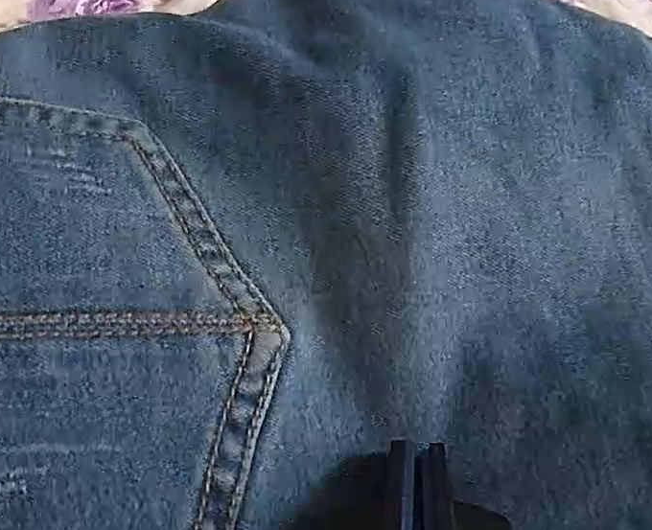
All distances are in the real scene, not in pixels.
Measured point to point, the spot at (371, 479) and the spot at (44, 300) are 7.0 cm apart.
The real-world distance between the spot at (5, 290) and the spot at (41, 198) is approximately 2.1 cm.
The estimated depth of the spot at (371, 479) from the camera is 10.6 cm.
The spot at (44, 300) sits 10.1 cm from the camera.
The spot at (5, 290) sits 9.8 cm from the camera.
